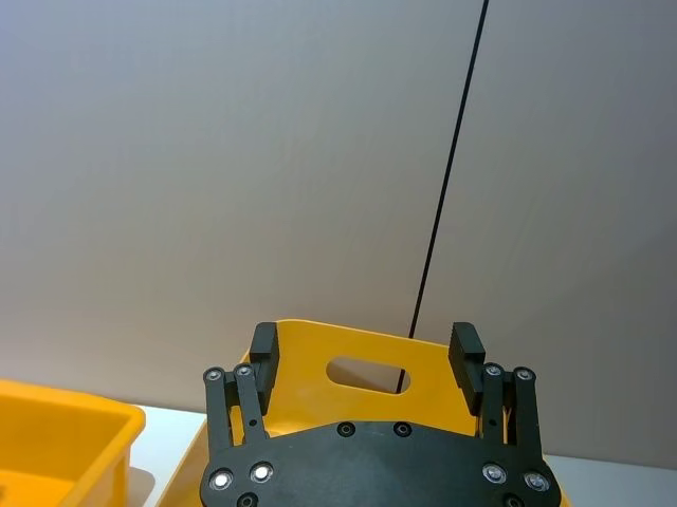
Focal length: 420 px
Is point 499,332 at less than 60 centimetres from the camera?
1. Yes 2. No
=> 1.
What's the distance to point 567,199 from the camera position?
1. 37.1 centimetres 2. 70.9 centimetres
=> 1.
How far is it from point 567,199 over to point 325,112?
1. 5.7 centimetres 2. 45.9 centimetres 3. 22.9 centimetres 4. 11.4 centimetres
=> 3.
